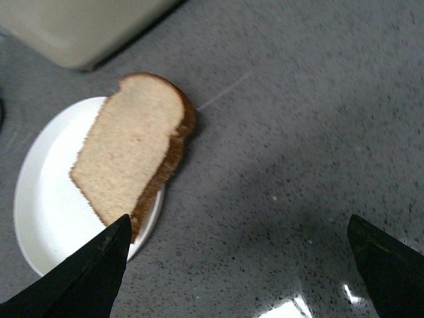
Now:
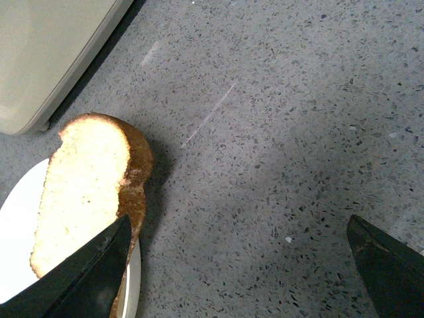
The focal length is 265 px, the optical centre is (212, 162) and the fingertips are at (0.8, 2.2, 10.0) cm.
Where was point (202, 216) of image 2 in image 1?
[217, 170]
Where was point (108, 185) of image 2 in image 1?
[159, 132]
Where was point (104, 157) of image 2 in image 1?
[158, 110]
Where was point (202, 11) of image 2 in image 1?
[252, 14]
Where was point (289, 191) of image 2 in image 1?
[283, 167]
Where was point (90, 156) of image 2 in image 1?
[145, 106]
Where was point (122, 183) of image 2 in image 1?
[172, 133]
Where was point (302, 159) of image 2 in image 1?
[297, 148]
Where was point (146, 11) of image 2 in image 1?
out of view
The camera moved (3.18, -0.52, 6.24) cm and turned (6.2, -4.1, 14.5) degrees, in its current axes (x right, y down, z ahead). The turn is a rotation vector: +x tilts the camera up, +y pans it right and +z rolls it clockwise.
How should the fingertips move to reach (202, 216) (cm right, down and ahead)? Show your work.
Match in image 1: (217, 170)
Lens distortion: small
Corrected for the turn = (217, 170) rotated by (-6.2, 4.1, -14.5) degrees = (241, 195)
Disparity in x = 241 − 202 = 39 px
Pixels from centre = 241 − 212 = 29 px
Depth = (focal length × move right − pixels from centre × move ahead) / disparity = (265 × 3.18 − 29 × 6.24) / 39 = (842.7 − 180.96) / 39 = 661.74 / 39 = 17.0 cm
Right of the camera = (x − centre x) × depth / focal length = (202 − 212) × 17.0 / 265 = -0.6 cm
Down from the camera = (y − centre y) × depth / focal length = (216 − 162) × 17.0 / 265 = 3.5 cm
Offset = (right, down, depth) − fingertips = (-0.6, 3.5, 17.0) − (0.8, 2.2, 10.0) = (-1.4, 1.3, 7.0) cm
Would the fingertips close on that exact spot? no
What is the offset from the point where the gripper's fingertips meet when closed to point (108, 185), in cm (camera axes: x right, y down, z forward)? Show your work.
Match in image 1: (159, 132)
Lens distortion: small
Corrected for the turn = (159, 132) rotated by (-6.2, 4.1, -14.5) degrees = (176, 172)
Disparity in x = 176 − 108 = 68 px
Pixels from centre = 176 − 212 = -36 px
Depth = (focal length × move right − pixels from centre × move ahead) / disparity = (265 × 3.18 − (-36) × 6.24) / 68 = (842.7 − (-224.64)) / 68 = 1067.34 / 68 = 15.7 cm
Right of the camera = (x − centre x) × depth / focal length = (108 − 212) × 15.7 / 265 = -6.2 cm
Down from the camera = (y − centre y) × depth / focal length = (185 − 162) × 15.7 / 265 = 1.4 cm
Offset = (right, down, depth) − fingertips = (-6.2, 1.4, 15.7) − (0.8, 2.2, 10.0) = (-7.0, -0.8, 5.7) cm
Would the fingertips close on that exact spot? no
